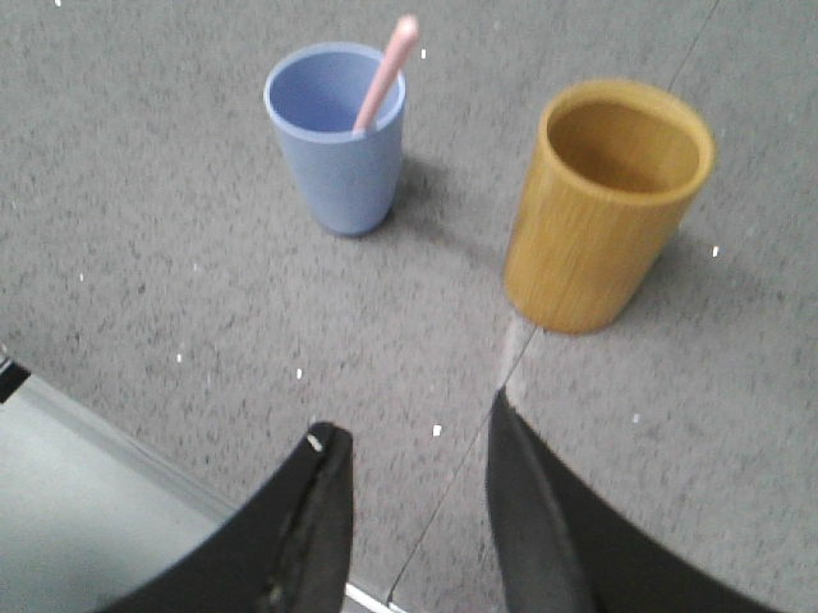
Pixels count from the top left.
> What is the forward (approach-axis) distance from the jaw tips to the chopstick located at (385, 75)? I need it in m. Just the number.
0.195
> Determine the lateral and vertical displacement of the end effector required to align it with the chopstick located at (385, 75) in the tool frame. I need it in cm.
left by 1.3 and up by 6.2
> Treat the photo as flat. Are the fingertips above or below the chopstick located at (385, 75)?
below
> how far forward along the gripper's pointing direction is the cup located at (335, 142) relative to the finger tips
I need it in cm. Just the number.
24.1
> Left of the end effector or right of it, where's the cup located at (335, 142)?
left
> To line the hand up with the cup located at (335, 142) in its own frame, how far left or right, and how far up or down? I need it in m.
left by 0.042 and up by 0.028
